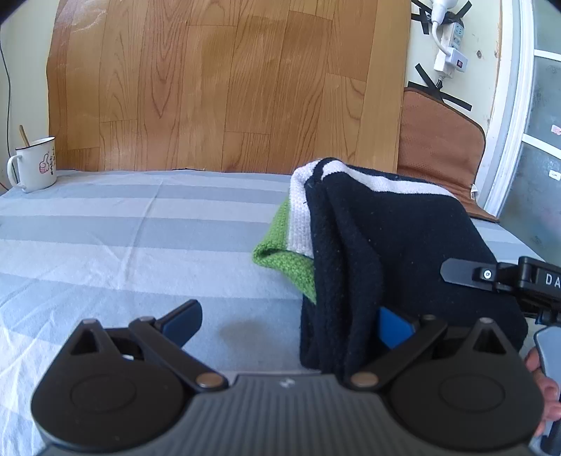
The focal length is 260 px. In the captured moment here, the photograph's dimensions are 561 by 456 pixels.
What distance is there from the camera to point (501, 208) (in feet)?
1.860

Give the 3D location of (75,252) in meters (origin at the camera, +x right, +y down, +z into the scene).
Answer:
(-0.215, 0.010, 0.201)

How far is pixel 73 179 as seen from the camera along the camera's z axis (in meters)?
0.365

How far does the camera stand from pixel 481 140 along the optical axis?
1.823 feet

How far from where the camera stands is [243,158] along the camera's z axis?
0.494 m

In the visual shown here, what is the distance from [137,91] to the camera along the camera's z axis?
37.9 cm

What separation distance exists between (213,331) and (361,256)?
0.109 metres

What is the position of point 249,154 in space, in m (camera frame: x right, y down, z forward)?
(-0.076, -0.171, 0.492)

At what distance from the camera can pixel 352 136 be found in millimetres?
505

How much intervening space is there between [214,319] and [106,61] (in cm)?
52.7

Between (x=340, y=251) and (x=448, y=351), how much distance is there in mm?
77

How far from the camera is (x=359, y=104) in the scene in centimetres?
47.3

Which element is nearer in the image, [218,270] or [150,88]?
[218,270]

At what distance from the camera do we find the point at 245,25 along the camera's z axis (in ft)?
1.167

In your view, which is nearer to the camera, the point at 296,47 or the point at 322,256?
the point at 322,256

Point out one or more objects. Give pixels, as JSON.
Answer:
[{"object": "white enamel mug", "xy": [35, 164]}]

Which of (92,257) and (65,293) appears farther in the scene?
(92,257)

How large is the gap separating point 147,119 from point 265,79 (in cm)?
24.0
